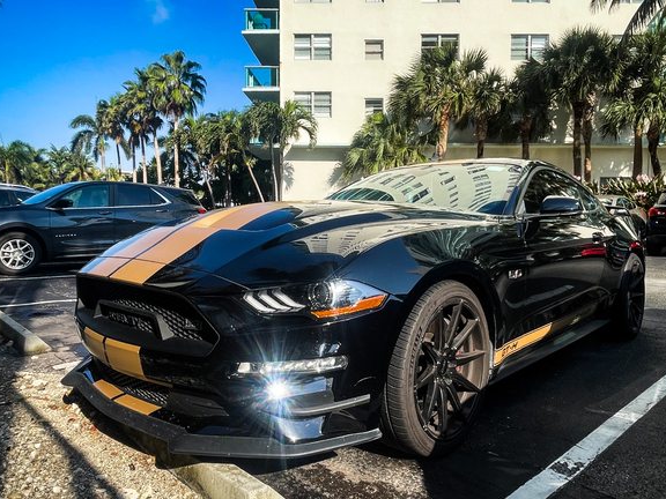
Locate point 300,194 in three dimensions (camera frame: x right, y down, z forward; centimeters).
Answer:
(-160, -267, 2552)

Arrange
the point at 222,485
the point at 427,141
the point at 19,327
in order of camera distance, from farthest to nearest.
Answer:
the point at 427,141 > the point at 19,327 > the point at 222,485

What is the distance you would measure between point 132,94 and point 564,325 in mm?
45080

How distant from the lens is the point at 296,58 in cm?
2485

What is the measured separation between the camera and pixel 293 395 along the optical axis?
1.90m

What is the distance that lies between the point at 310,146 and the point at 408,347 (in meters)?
23.0

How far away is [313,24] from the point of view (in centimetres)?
2460

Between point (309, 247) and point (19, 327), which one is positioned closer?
point (309, 247)

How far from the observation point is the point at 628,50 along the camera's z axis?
2045cm

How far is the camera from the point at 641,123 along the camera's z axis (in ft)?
64.5

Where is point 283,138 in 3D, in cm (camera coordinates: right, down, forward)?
(-221, -503, 2368)

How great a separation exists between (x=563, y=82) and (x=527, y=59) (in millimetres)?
2452

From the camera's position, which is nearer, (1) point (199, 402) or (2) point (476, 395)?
(1) point (199, 402)

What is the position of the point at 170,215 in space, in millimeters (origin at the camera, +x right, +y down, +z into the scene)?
(-2750, -578, 8914)

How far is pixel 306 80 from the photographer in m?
24.8

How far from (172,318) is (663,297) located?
6.23m

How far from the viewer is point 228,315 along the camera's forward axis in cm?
193

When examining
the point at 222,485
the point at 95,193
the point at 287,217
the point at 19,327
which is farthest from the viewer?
the point at 95,193

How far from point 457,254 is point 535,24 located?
84.3ft

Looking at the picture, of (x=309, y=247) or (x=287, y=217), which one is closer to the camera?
(x=309, y=247)

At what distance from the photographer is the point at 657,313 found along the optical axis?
5.36 m

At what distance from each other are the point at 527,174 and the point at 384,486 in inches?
88.2

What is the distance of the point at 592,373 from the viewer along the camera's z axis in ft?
11.5
